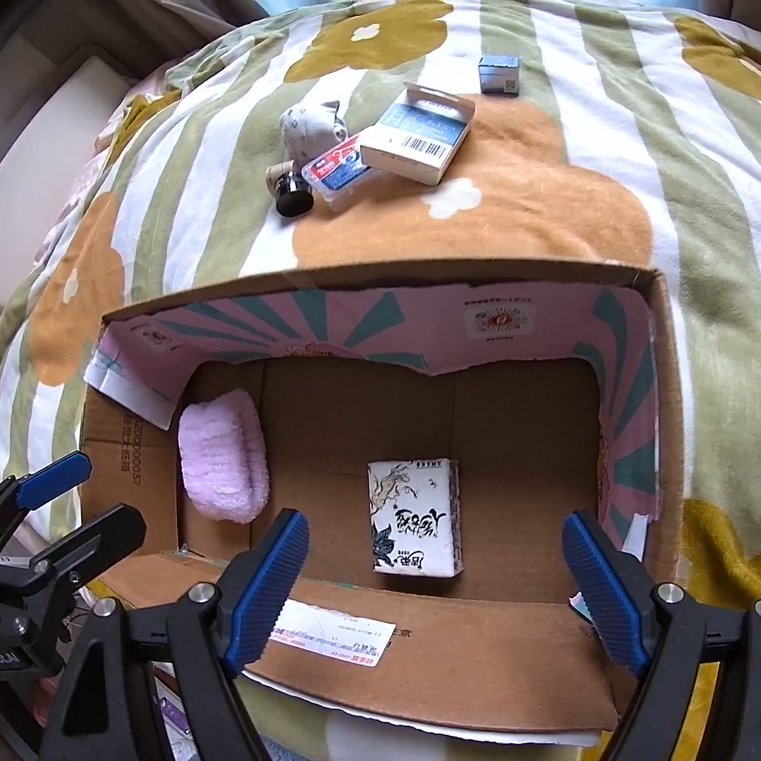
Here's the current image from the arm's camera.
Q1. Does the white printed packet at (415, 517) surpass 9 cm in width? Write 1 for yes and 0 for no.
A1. 0

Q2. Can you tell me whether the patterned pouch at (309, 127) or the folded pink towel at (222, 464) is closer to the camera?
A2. The folded pink towel is nearer the lens.

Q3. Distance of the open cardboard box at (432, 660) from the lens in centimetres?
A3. Roughly 13.4 cm.

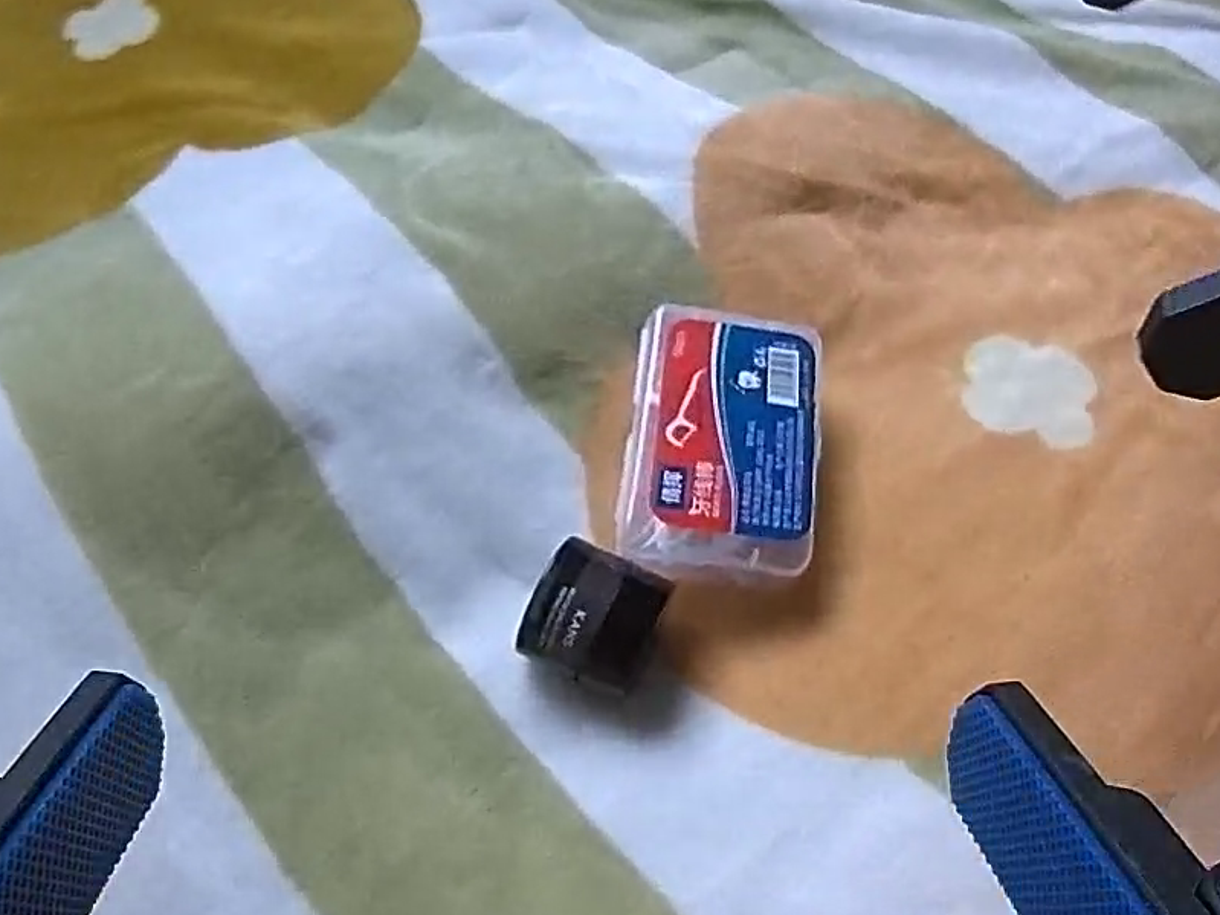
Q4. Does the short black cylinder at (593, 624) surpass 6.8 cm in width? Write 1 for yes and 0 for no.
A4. 0

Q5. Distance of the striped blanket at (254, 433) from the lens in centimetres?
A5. Roughly 26.4 cm.

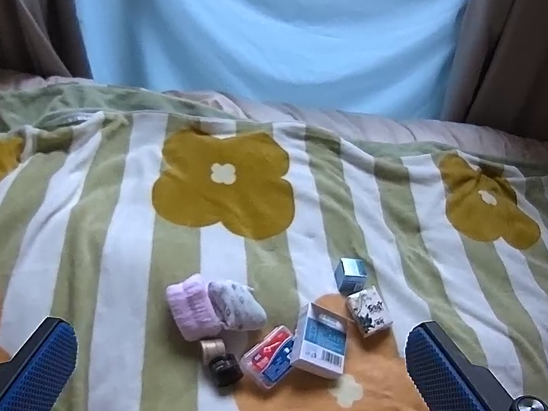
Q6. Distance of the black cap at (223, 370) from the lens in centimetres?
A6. Roughly 46.2 cm.

